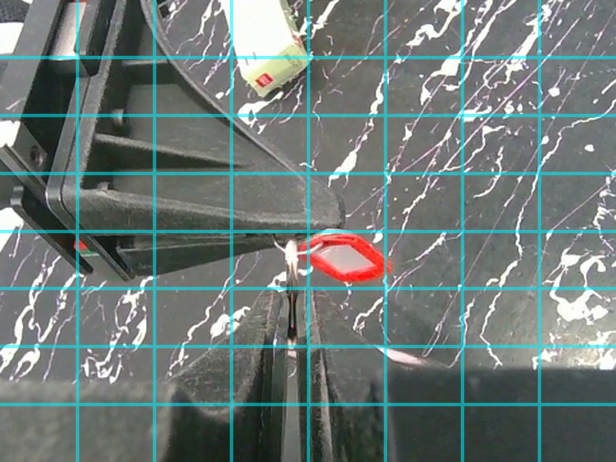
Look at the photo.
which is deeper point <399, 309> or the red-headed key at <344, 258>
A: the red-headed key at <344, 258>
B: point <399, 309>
B: point <399, 309>
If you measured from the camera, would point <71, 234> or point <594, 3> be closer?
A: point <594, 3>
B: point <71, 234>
B: point <71, 234>
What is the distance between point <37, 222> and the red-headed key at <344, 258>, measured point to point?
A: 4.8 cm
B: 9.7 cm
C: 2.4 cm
B: 9.7 cm
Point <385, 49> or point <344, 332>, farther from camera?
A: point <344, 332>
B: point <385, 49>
B: point <385, 49>
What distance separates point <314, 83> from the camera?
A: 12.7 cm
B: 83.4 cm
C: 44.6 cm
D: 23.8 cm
C: 44.6 cm
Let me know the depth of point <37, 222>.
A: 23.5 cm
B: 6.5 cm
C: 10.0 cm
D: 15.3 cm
D: 15.3 cm
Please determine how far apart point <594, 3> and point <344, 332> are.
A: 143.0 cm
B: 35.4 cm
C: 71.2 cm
B: 35.4 cm
